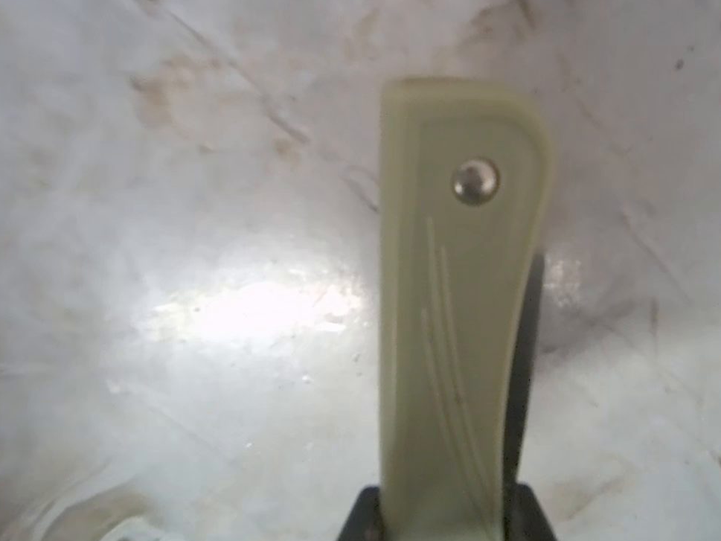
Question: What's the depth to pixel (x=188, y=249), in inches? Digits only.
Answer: 4.2

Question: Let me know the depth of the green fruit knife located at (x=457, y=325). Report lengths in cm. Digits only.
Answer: 7.0

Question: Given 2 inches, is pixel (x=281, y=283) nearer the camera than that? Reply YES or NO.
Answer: NO

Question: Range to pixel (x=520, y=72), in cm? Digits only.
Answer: 8.0

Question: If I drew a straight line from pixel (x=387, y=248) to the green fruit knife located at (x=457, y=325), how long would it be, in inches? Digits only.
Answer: 0.6

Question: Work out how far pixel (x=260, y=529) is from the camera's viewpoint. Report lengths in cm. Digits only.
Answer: 14.4

